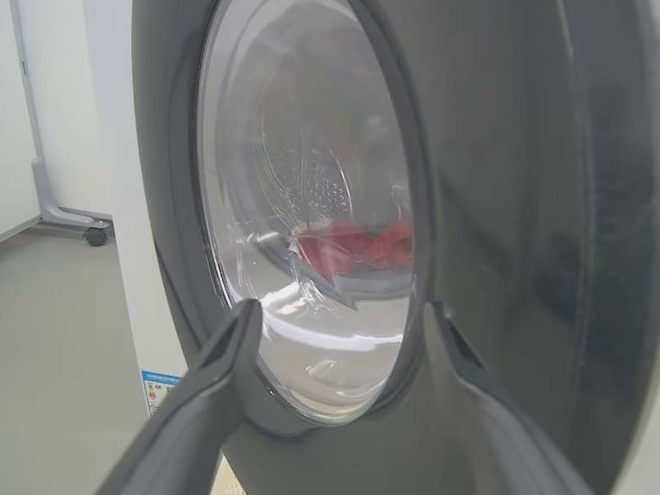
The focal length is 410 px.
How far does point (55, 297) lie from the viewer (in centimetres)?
97.2

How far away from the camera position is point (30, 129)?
3.644 ft

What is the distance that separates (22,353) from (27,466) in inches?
11.36

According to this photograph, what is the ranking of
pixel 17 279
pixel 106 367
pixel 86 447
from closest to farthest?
pixel 86 447, pixel 106 367, pixel 17 279

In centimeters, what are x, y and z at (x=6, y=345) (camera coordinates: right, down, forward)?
(-63.8, 19.4, 80.5)

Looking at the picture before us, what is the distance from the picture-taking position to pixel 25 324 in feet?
2.846

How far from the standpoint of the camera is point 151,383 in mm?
593

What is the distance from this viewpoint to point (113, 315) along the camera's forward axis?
924 millimetres

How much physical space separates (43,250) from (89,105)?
431mm

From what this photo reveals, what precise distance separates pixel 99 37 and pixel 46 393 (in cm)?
60.4

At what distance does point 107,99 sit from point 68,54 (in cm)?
78.6

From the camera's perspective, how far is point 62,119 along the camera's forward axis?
1109 millimetres

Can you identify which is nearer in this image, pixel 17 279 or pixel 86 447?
pixel 86 447

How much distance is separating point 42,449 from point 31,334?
1.061ft

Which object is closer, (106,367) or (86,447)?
(86,447)

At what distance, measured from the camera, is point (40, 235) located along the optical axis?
1.259m

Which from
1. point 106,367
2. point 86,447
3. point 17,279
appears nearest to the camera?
point 86,447

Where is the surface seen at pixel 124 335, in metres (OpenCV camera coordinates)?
(-0.430, 0.186, 0.860)

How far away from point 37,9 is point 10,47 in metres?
0.110

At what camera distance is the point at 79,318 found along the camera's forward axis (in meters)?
0.903

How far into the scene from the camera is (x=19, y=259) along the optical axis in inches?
43.98

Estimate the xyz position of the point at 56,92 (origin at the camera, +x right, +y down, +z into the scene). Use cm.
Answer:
(-70.0, -39.6, 107.9)
